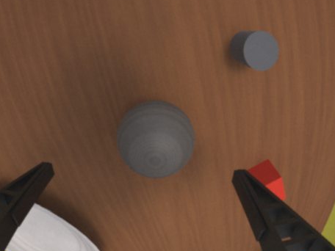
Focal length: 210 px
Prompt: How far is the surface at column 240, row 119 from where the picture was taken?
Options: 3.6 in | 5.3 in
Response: 5.3 in

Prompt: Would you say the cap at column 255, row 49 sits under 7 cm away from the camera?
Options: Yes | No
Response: No

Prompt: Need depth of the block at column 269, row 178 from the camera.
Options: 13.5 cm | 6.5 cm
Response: 13.5 cm

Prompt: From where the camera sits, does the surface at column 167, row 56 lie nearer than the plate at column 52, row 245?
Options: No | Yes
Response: Yes

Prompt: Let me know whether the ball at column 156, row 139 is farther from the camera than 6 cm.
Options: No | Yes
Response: Yes

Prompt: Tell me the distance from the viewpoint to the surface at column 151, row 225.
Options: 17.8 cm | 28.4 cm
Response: 17.8 cm

